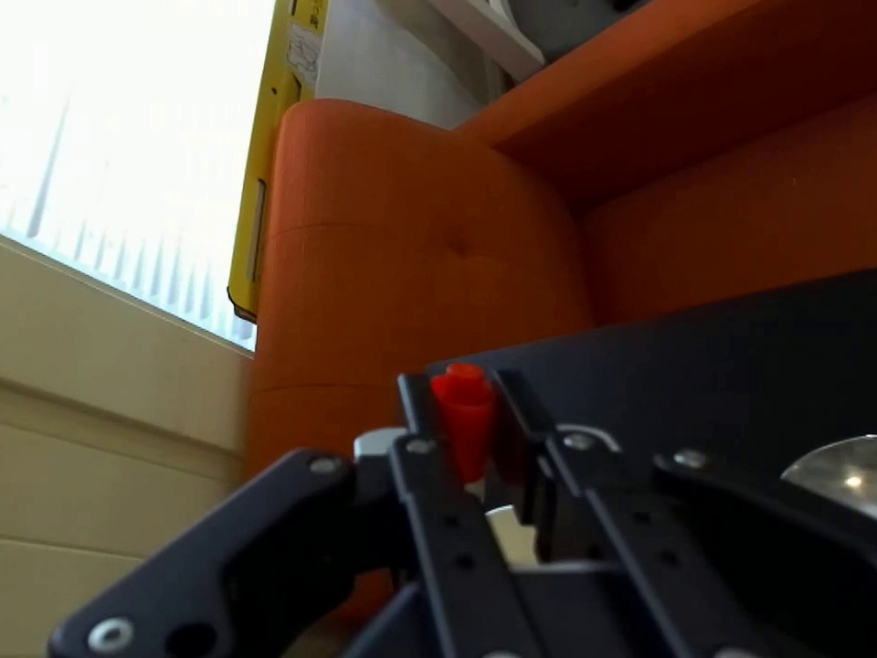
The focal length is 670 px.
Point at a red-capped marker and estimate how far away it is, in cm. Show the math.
Position in the image: (463, 391)
Edges: (455, 364), (485, 466)
Size in pixels = √((485 - 455)² + (466 - 364)²) = 106 px
Physical size ≈ 2.6 cm
Distance from the camera = focal length × physical size / size in pixels = 670 × 2.6 / 106 = 16.4 cm
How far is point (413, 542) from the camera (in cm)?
9.3
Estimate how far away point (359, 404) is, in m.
0.628
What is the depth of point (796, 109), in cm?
79.8
